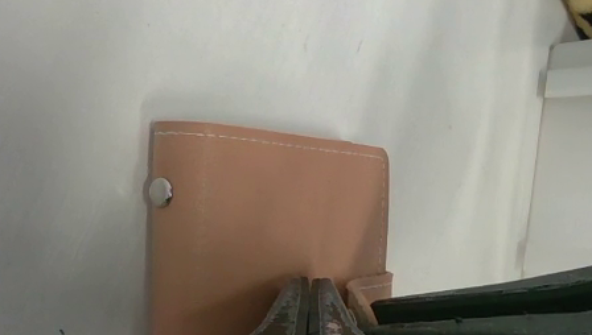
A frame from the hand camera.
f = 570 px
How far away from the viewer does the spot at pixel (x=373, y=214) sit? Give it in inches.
6.8 in
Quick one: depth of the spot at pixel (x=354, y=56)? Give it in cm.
18.8 cm
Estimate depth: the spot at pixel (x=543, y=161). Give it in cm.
29.0 cm
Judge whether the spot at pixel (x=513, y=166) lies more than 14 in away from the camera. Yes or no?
no
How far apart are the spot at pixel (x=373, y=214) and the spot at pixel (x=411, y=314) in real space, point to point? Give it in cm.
3.6 cm
